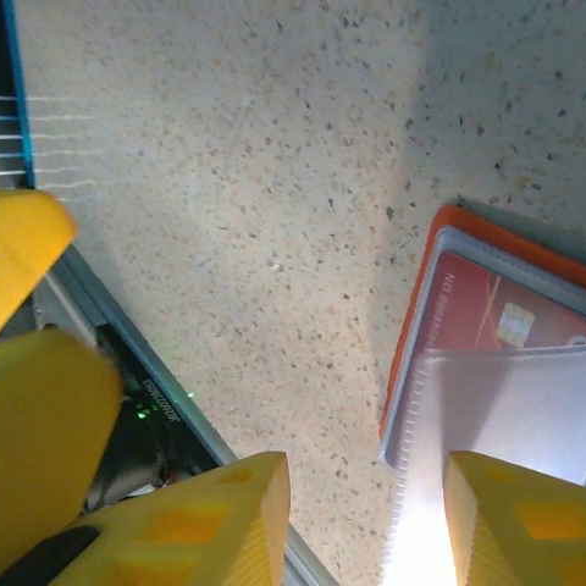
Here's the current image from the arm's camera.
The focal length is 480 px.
**Question:** how far the holder at x=553, y=354 from gripper fingers
Answer in mm.
**Answer:** 52

